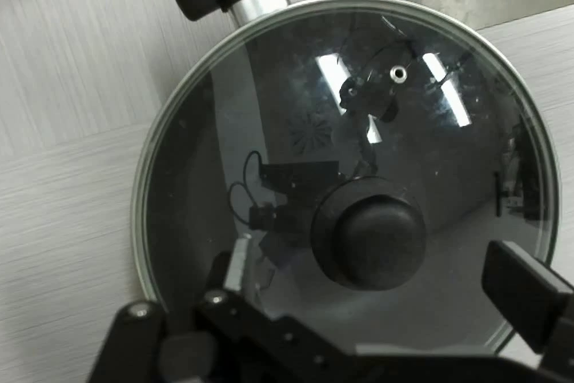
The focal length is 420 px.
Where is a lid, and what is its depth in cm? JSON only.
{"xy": [348, 143], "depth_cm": 22.9}
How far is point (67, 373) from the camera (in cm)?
35.9
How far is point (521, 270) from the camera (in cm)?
13.7
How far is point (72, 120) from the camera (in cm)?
32.7
